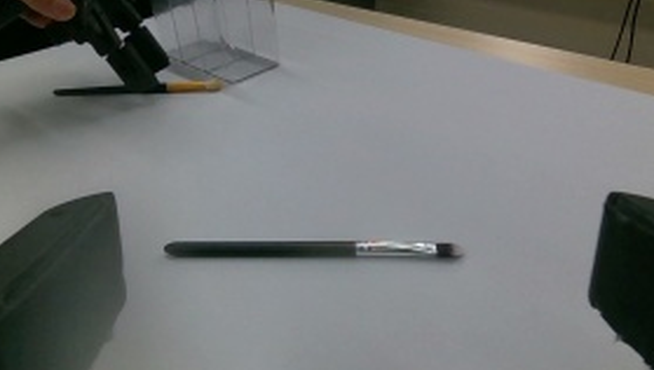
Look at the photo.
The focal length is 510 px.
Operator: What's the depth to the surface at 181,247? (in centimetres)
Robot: 26.9 centimetres
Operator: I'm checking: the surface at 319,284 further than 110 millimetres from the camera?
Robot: yes
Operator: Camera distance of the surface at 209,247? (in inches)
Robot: 10.6 inches
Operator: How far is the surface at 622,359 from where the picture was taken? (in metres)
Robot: 0.204 metres
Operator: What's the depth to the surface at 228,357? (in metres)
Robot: 0.216 metres
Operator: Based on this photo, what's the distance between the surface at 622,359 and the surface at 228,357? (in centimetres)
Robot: 15.8 centimetres
